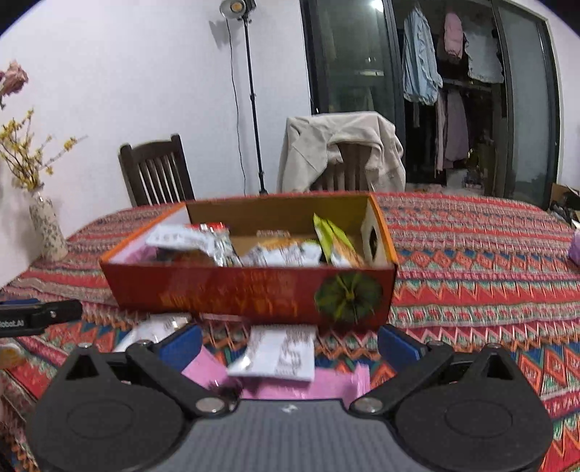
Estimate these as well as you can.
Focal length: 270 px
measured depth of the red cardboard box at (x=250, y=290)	23.7 centimeters
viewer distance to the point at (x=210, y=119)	137.7 centimeters
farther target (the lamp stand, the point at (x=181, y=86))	the lamp stand
